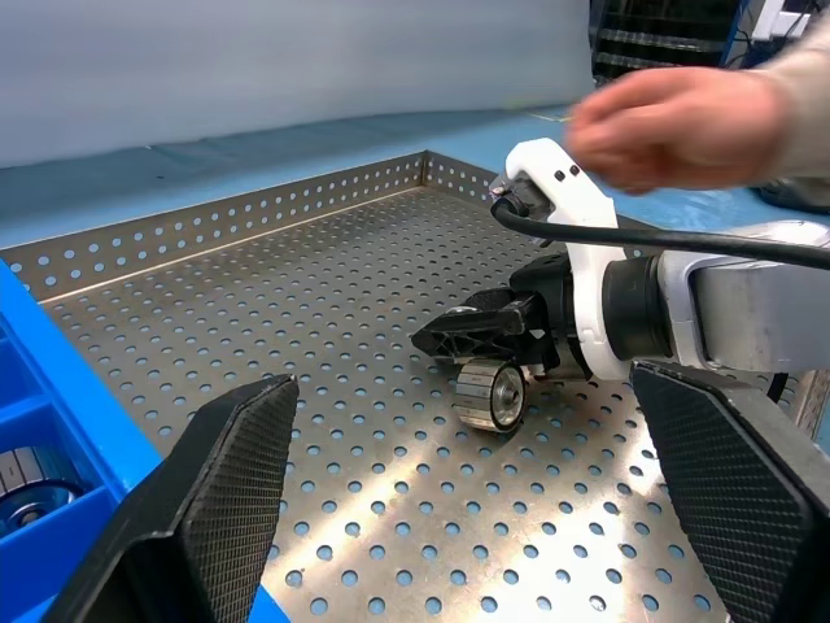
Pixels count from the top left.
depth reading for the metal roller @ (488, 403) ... 10 inches
